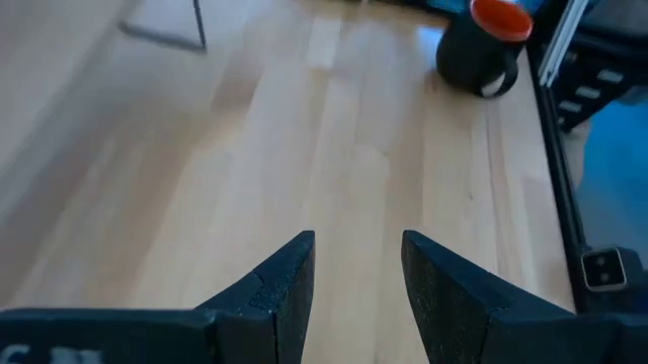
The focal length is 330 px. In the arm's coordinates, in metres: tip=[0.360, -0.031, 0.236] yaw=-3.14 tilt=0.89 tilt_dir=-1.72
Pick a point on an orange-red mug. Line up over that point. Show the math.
Orange-red mug: pixel (485, 45)
Spot straight below the gripper: (293, 330)
Error right in the picture ≈ 0.220 m
Error up in the picture ≈ 0.329 m
Picture right, in the arm's axes = (cos(yaw), sin(yaw)) = (cos(-3.14), sin(-3.14)) = (-1.000, -0.002)
Picture up, in the arm's axes = (-sin(yaw), cos(yaw)) = (0.002, -1.000)
Move = error right × picture right + error up × picture up = 0.220 × (-1.000, -0.002) + 0.329 × (0.002, -1.000) = (-0.219, -0.329) m
New position = tip + move = (0.360, -0.031) + (-0.219, -0.329) = (0.141, -0.360) m
Length of the move = √((-0.219)² + (-0.329)²) = 0.395 m
Lined up before moving (within 0.02 m)? 0.395 ≥ 0.02, so no
